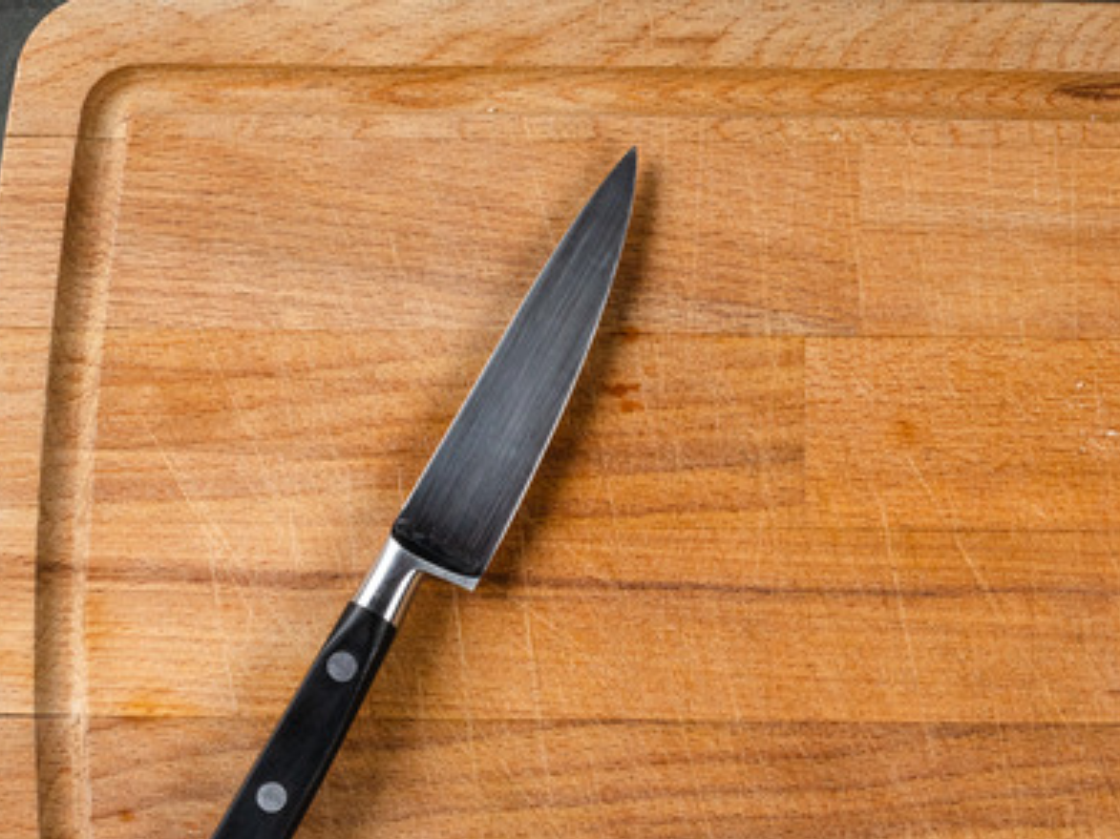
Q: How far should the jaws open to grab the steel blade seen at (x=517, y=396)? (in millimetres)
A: 20 millimetres
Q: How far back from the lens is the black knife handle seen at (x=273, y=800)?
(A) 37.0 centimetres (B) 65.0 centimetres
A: (A) 37.0 centimetres
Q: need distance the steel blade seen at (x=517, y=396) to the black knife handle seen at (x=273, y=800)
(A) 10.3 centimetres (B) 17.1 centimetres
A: (A) 10.3 centimetres
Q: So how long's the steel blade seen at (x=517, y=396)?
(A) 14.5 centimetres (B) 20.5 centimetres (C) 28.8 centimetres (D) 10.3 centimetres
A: (D) 10.3 centimetres
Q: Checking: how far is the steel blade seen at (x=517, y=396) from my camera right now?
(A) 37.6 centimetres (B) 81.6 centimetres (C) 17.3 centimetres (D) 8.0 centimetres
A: (A) 37.6 centimetres
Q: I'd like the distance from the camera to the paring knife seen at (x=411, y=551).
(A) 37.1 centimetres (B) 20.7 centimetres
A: (A) 37.1 centimetres
